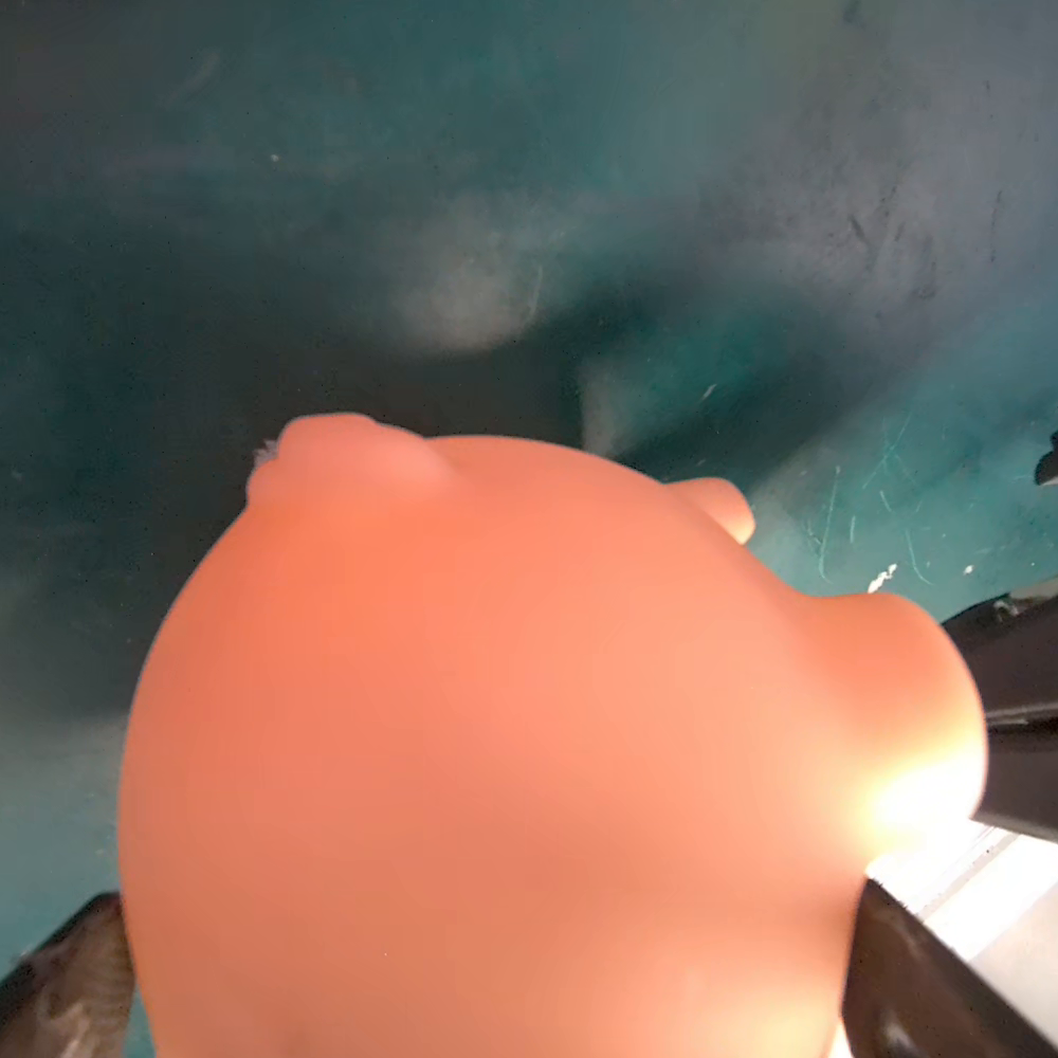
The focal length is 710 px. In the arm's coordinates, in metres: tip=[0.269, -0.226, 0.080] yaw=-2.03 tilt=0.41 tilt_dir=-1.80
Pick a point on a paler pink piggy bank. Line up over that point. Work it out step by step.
Paler pink piggy bank: at (523, 770)
Spot straight below the gripper: (361, 605)
Error right in the picture ≈ -0.001 m
Error up in the picture ≈ 0.026 m, after correcting for the viewing angle (in raw pixels, the point is below the landing spot)
Picture right, in the arm's axes = (cos(yaw), sin(yaw)) = (cos(-2.03), sin(-2.03)) = (-0.443, -0.896)
Picture up, in the arm's axes = (-sin(yaw), cos(yaw)) = (0.896, -0.443)
Move = error right × picture right + error up × picture up = -0.001 × (-0.443, -0.896) + 0.026 × (0.896, -0.443) = (0.024, -0.011) m
New position = tip + move = (0.269, -0.226) + (0.024, -0.011) = (0.293, -0.237) m
Length of the move = √(0.024² + (-0.011)²) = 0.026 m
Lined up already (within 0.02 m)? 0.026 ≥ 0.02, so no
